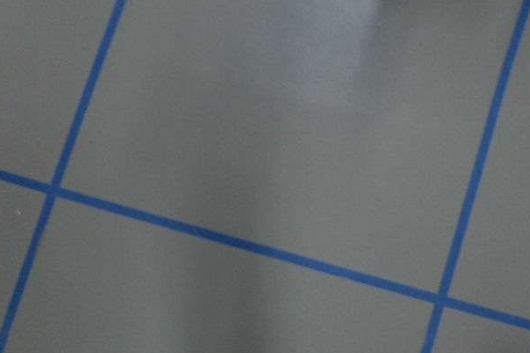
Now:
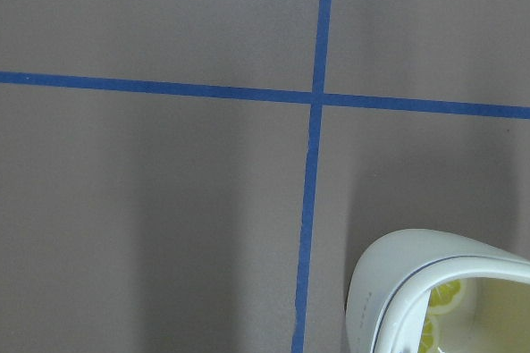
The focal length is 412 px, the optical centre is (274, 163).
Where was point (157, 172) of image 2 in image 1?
[291, 338]
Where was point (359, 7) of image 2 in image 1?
[493, 233]
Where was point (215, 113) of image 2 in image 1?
[353, 297]
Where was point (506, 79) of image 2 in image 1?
out of view
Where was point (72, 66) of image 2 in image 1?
[237, 230]
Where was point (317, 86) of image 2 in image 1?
[445, 292]
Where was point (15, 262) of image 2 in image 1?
out of view
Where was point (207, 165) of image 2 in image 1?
[337, 342]
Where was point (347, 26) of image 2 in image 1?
[480, 246]
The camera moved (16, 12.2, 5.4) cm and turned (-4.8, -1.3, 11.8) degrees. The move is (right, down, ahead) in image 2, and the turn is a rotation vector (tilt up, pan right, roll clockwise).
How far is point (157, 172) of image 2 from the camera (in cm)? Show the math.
Same point in image 1: (291, 338)
Lens distortion: small
Without the rotation = (291, 338) rotated by (4.8, 1.3, -11.8) degrees = (331, 291)
Shift in x = 331 - 157 = 174 px
Pixels from centre = 331 - 274 = 57 px
Depth = (focal length * move right - pixels from centre * move ahead) / shift = (412 * 16 - 57 * 5.4) / 174 = (6592 - 307.8) / 174 = 6284.2 / 174 = 36.1 cm
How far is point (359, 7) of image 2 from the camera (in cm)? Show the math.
Same point in image 1: (493, 233)
Lens distortion: small
Without the rotation = (493, 233) rotated by (4.8, 1.3, -11.8) degrees = (510, 151)
Shift in x = 510 - 359 = 151 px
Pixels from centre = 510 - 274 = 236 px
Depth = (focal length * move right - pixels from centre * move ahead) / shift = (412 * 16 - 236 * 5.4) / 151 = (6592 - 1274.4) / 151 = 5317.6 / 151 = 35.2 cm
